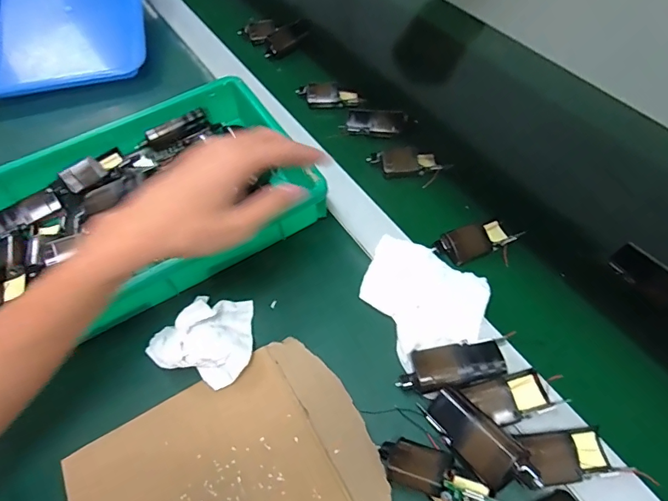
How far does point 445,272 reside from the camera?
442 mm

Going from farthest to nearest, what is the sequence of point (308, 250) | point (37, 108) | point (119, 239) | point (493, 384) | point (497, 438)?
point (37, 108), point (308, 250), point (493, 384), point (497, 438), point (119, 239)

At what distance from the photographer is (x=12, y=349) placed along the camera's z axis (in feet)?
0.948

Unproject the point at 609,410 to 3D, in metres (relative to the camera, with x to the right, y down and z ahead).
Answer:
(0.264, 0.154, 0.415)

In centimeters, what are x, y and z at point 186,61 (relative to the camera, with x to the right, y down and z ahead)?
(-24.4, -31.3, 71.5)

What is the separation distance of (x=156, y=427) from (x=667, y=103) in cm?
46.5

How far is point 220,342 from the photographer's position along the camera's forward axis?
391 mm

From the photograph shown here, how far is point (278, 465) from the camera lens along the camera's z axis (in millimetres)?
354

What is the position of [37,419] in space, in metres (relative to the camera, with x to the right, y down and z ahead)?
(-0.265, 0.151, 0.385)

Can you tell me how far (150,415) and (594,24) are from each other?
17.56 inches

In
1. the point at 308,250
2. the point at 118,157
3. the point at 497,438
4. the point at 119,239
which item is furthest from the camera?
the point at 118,157

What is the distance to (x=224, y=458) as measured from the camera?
0.360 metres

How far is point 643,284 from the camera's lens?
43.4 centimetres

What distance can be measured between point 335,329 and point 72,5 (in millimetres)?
834

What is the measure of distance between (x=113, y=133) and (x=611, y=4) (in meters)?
0.508

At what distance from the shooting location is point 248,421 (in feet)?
1.229

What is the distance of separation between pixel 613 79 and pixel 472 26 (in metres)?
1.109

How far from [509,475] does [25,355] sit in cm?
34.6

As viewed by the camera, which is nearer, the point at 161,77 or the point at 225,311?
the point at 225,311

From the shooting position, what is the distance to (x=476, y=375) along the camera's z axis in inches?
14.42

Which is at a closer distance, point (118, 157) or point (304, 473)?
point (304, 473)

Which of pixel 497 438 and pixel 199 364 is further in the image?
pixel 199 364

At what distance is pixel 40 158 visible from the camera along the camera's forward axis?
1.651 ft
